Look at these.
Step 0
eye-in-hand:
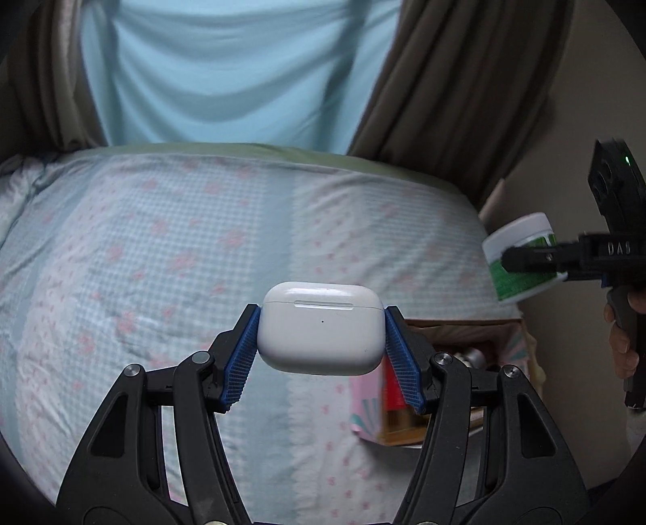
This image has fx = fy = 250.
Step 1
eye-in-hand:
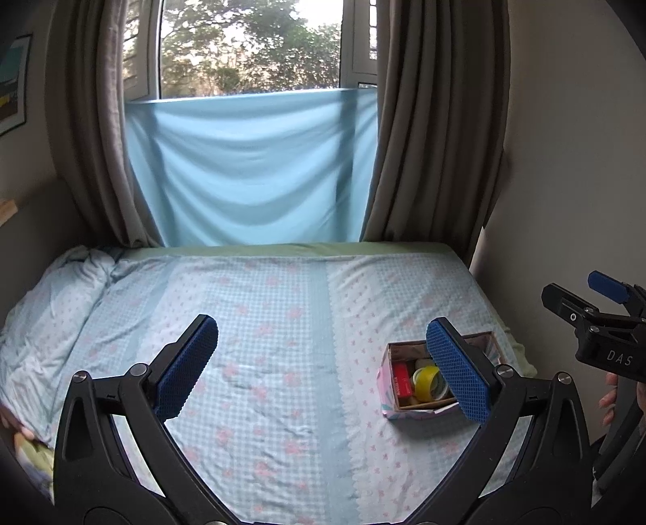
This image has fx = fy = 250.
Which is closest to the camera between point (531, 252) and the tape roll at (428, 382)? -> The tape roll at (428, 382).
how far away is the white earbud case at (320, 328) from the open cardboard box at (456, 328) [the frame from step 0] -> 0.331 m.
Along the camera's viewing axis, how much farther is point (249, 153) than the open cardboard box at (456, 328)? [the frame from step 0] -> 0.291 m.
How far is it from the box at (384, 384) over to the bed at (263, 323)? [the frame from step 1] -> 0.388 m.
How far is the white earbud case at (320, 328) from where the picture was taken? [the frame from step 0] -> 0.100 m.
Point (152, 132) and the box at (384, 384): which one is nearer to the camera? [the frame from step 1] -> The box at (384, 384).
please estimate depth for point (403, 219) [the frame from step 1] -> 1.032 m.
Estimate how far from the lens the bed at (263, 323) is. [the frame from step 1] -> 0.704 m.
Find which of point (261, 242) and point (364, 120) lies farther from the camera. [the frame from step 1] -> Point (261, 242).
